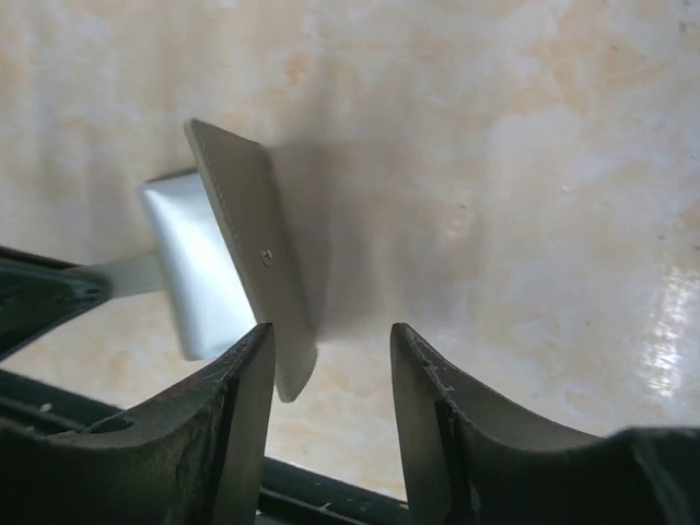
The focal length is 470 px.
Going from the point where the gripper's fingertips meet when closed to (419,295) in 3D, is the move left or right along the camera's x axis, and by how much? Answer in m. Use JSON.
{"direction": "right", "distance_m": 0.038}

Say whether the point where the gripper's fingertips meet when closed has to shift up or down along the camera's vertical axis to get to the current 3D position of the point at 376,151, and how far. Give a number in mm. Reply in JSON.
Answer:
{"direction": "up", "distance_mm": 73}

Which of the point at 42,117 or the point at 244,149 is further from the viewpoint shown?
the point at 42,117

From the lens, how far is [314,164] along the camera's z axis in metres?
0.232

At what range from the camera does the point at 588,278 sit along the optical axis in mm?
193

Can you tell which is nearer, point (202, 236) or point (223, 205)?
point (223, 205)

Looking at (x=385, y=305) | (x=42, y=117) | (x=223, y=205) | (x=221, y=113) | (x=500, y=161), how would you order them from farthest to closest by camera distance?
(x=42, y=117), (x=221, y=113), (x=385, y=305), (x=500, y=161), (x=223, y=205)

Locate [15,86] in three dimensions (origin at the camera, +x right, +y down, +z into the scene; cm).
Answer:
(-21.7, -11.4, 30.2)

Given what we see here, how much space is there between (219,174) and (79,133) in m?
0.167

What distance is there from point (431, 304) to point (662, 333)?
0.302 feet

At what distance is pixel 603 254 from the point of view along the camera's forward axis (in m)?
0.190

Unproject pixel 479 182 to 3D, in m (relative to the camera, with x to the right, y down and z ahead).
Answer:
(0.056, -0.035, 0.204)

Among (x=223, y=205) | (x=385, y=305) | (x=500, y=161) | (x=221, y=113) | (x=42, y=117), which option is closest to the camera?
(x=223, y=205)

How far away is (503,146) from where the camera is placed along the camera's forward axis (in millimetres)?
199

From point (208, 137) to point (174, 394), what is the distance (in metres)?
0.118

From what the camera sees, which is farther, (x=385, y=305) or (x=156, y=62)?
(x=156, y=62)

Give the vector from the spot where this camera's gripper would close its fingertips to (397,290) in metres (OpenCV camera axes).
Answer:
(0.028, -0.008, 0.075)

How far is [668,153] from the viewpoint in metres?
0.178

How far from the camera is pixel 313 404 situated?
24.9 centimetres

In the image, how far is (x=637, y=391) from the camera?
0.629 feet

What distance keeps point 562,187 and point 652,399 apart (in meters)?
0.093

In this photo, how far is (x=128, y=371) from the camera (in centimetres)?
29.7

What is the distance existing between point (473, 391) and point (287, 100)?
18.5 cm

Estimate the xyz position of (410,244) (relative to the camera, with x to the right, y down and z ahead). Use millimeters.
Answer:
(28, -8, 219)

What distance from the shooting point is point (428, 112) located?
0.685 feet

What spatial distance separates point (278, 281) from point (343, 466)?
0.109m

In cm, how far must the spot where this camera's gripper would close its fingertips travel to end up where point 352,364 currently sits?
9.4
